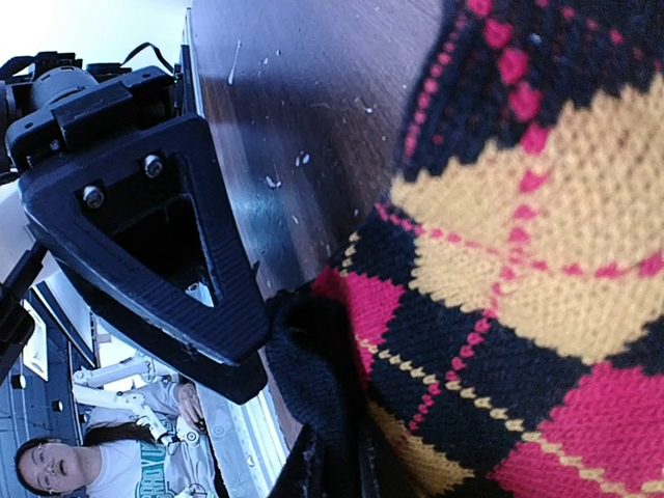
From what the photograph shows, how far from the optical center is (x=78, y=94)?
89 mm

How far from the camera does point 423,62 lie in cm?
6.6

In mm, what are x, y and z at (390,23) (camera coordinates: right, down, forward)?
(13, -54, 74)

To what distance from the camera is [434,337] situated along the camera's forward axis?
2.62 inches

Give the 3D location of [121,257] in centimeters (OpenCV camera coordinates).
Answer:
(-5.6, 0.3, 8.0)

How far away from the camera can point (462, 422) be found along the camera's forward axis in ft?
0.202

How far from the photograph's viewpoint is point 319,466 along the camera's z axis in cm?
7.0

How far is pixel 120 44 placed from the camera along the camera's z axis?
0.451 metres

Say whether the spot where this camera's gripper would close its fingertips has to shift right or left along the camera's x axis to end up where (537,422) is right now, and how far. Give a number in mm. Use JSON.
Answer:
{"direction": "right", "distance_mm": 34}

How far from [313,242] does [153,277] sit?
0.055 m

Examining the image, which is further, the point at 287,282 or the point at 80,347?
the point at 80,347

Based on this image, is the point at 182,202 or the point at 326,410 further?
the point at 182,202

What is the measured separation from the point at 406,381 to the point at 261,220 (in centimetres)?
11.3

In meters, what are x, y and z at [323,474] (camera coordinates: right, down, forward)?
(-0.003, 0.053, 0.071)

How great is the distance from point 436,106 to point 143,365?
112.4 cm

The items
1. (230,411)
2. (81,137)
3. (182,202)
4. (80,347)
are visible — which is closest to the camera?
(81,137)

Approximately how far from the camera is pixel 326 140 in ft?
0.346

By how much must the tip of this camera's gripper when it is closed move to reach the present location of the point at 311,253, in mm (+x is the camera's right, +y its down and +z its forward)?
(-10, -52, 29)

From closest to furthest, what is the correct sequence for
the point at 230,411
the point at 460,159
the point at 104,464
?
the point at 460,159
the point at 230,411
the point at 104,464

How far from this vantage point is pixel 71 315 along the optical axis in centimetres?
262.6

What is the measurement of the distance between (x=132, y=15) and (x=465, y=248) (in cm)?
62.9

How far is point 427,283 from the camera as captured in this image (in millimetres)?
67

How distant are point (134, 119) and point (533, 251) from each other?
0.119 metres

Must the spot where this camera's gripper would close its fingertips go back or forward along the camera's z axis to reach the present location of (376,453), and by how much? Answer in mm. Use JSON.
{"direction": "back", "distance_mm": 21}

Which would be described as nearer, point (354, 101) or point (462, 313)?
point (462, 313)

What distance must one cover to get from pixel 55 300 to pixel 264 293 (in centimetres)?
353.8

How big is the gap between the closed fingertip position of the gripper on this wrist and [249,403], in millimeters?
162
